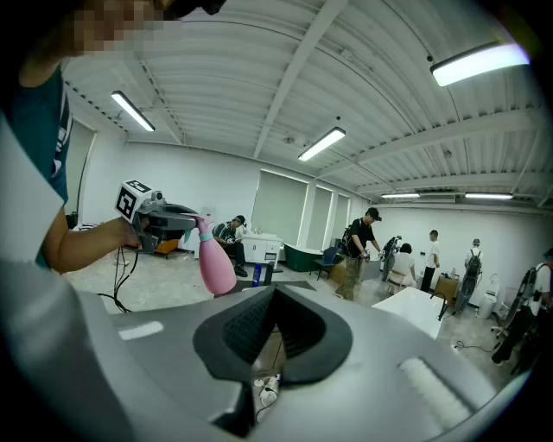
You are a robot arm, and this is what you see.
### Give the depth of the spot at (283, 181) relative to the camera.
~3.94 metres

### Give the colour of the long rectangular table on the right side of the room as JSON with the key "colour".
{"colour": "white"}

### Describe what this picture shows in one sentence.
A fisheye view from a gripper shows a bright room with several people standing and sitting around, while a person on the left uses a handheld gripper to hold a bottle.

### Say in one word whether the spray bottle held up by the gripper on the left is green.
Pink

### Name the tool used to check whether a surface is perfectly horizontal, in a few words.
A spirit level

